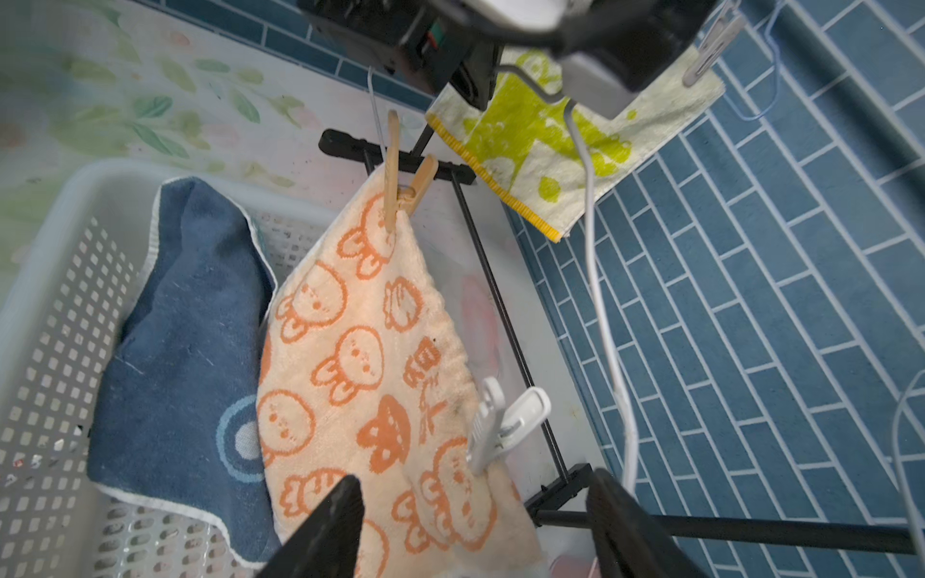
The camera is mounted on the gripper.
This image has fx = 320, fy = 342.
nearest fingertip candidate the white clothespin at (506, 434) vs the orange-cream terry towel at (367, 402) - The white clothespin
